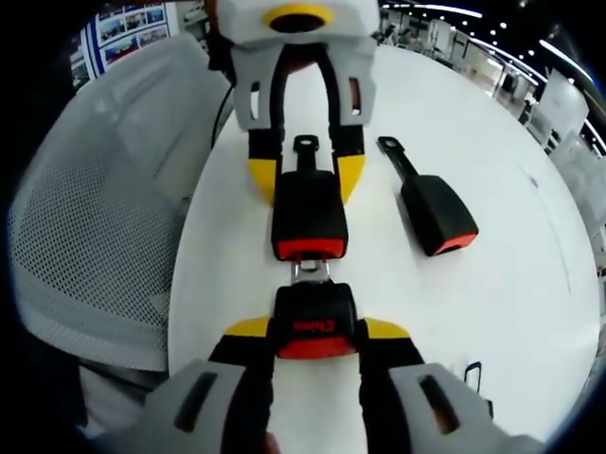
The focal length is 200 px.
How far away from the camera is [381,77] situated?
381 mm

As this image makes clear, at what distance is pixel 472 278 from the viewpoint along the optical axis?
0.438ft

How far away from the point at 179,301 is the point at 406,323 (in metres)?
0.17

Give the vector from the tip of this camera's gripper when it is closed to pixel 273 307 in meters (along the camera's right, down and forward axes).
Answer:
(-0.029, -0.009, 0.004)

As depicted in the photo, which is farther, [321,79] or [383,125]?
[321,79]

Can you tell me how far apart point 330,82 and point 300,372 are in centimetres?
19.1

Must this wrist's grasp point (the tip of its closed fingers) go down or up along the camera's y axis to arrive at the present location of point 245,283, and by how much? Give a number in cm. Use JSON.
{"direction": "up", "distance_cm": 2.4}

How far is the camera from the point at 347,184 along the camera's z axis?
14.8cm

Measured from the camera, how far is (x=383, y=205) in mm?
171

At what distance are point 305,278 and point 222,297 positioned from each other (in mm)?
64

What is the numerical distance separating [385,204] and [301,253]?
3.66 inches

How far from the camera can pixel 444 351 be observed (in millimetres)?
107

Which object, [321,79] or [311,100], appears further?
[321,79]

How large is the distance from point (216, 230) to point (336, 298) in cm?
11.5

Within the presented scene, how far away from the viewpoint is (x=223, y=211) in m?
0.17

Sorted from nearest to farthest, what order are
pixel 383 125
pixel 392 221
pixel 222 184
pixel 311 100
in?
1. pixel 392 221
2. pixel 222 184
3. pixel 383 125
4. pixel 311 100

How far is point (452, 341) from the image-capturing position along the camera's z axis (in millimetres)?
110

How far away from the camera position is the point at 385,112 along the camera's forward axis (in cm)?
26.5

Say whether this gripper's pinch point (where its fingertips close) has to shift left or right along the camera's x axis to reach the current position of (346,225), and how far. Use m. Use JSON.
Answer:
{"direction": "right", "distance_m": 0.020}

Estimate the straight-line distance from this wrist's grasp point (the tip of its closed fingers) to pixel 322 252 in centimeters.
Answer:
4.9

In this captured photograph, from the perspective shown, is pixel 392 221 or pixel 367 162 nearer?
pixel 392 221

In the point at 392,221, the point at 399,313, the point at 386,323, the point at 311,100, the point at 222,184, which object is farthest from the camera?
the point at 311,100

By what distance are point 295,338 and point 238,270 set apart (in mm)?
70

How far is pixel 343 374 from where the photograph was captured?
10.6cm

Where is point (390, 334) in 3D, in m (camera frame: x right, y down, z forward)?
(0.039, 0.049, 0.082)

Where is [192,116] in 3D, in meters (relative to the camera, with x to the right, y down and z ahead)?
(-0.197, -0.193, 0.252)

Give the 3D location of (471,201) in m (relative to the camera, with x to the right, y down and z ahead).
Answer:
(0.188, -0.035, 0.176)
